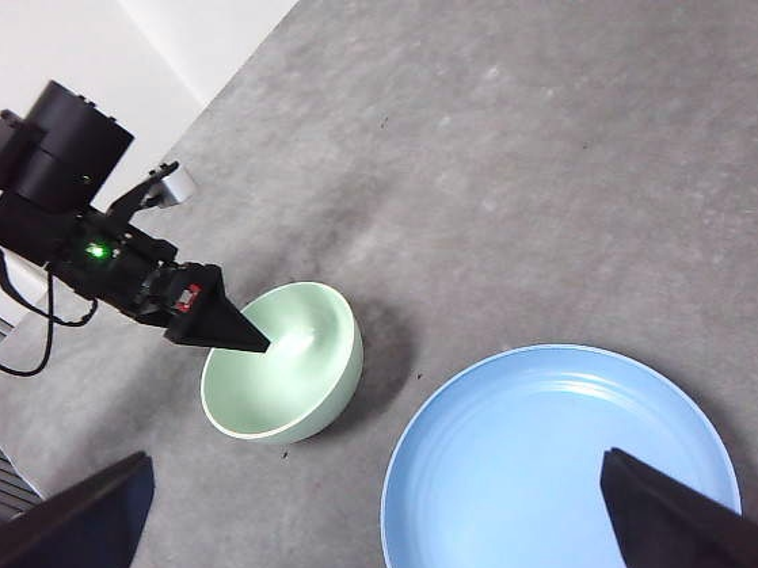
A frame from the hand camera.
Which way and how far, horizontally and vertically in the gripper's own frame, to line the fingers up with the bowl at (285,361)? 7.8 centimeters left, 14.6 centimeters down
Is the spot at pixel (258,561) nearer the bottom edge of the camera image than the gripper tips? yes
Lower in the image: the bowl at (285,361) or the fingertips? the fingertips
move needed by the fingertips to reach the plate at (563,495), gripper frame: 11.1 centimeters right, 15.7 centimeters down, 20.1 centimeters forward
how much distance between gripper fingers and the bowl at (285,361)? around 40.5 centimeters
